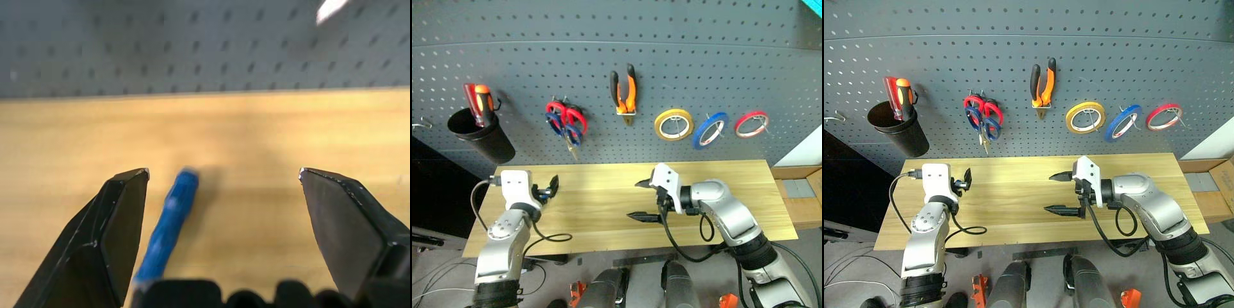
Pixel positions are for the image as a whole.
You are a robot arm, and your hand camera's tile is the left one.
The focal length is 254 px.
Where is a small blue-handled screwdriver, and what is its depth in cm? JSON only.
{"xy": [168, 225], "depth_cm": 18.2}
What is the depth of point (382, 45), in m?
0.210
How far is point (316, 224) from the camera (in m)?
0.094
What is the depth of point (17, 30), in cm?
20.2
